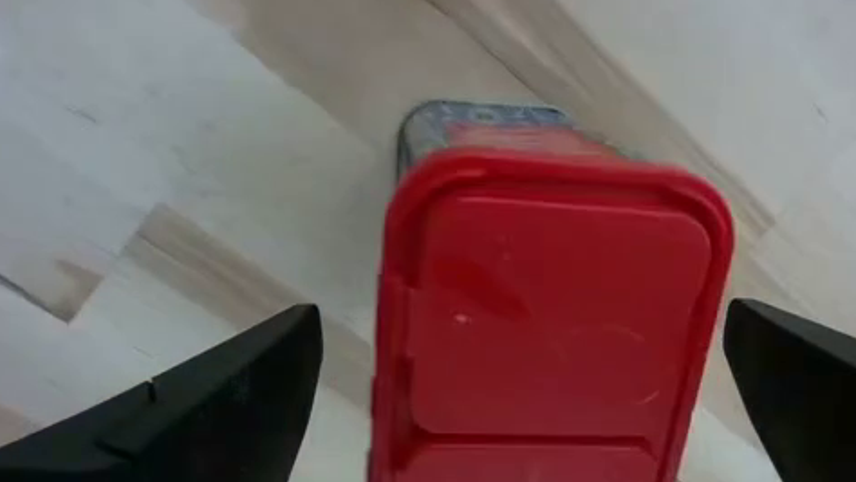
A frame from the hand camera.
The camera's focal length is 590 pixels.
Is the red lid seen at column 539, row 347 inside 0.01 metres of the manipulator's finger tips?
no

